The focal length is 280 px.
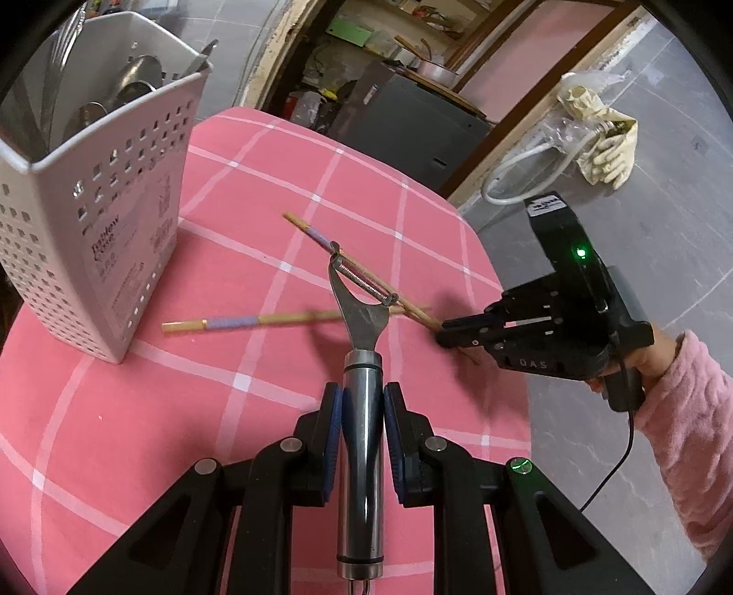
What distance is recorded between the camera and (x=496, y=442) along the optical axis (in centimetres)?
22.1

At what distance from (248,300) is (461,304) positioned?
22.0 centimetres

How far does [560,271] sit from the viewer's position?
0.488 feet

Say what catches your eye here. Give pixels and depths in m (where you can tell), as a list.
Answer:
- peeler (362, 321): 0.144 m
- fuzzy pink sleeve (687, 412)
- white hose (555, 178): 0.578 m
- pink checked tabletop (138, 412): 0.109 m
- white perforated utensil holder (101, 220)

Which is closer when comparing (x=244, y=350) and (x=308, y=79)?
(x=244, y=350)

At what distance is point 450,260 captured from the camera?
0.333 metres

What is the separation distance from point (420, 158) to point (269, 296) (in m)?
1.140

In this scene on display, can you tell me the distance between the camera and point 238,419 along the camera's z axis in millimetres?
138

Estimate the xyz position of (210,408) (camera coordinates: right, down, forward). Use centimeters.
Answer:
(-8.3, 4.9, 13.3)

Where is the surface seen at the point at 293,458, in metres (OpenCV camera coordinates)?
(-0.020, 0.040, 0.073)

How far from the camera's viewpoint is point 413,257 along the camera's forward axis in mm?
301

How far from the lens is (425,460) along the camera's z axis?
7.6cm

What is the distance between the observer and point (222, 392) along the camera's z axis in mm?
142

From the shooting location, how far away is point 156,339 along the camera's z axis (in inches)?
5.36

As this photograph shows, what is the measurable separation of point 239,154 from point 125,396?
0.882 feet

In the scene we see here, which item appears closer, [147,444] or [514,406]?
[147,444]

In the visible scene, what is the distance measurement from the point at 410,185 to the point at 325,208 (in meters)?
0.168

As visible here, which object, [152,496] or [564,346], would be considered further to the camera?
[564,346]
